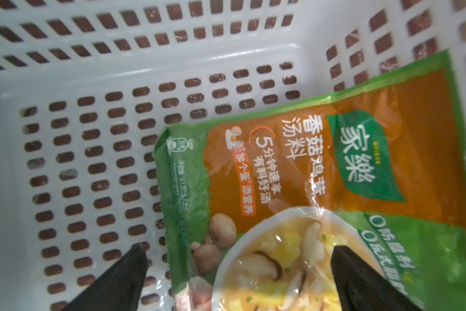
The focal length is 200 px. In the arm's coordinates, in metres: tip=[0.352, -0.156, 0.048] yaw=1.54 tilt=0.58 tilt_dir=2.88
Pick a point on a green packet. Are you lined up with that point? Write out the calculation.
Green packet: pixel (290, 181)
Going straight down, the gripper lands at: (236, 247)
Error right in the picture ≈ 0.028 m
Error up in the picture ≈ 0.032 m
Picture right, in the arm's axes = (cos(yaw), sin(yaw)) = (cos(1.54), sin(1.54)) = (0.031, 1.000)
Picture up, in the arm's axes = (-sin(yaw), cos(yaw)) = (-1.000, 0.031)
Move = error right × picture right + error up × picture up = 0.028 × (0.031, 1.000) + 0.032 × (-1.000, 0.031) = (-0.031, 0.029) m
New position = tip + move = (0.352, -0.156) + (-0.031, 0.029) = (0.321, -0.127) m
Length of the move = √((-0.031)² + 0.029²) = 0.042 m
Lined up (within 0.02 m)? 0.042 ≥ 0.02, so no
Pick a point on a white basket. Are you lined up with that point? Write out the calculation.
White basket: pixel (344, 24)
Going straight down, the gripper lands at: (236, 247)
Error right in the picture ≈ 0.057 m
Error up in the picture ≈ 0.110 m
Picture right, in the arm's axes = (cos(yaw), sin(yaw)) = (cos(1.54), sin(1.54)) = (0.031, 1.000)
Picture up, in the arm's axes = (-sin(yaw), cos(yaw)) = (-1.000, 0.031)
Move = error right × picture right + error up × picture up = 0.057 × (0.031, 1.000) + 0.110 × (-1.000, 0.031) = (-0.108, 0.060) m
New position = tip + move = (0.352, -0.156) + (-0.108, 0.060) = (0.244, -0.096) m
Length of the move = √((-0.108)² + 0.060²) = 0.124 m
Lined up (within 0.02 m)? 0.124 ≥ 0.02, so no
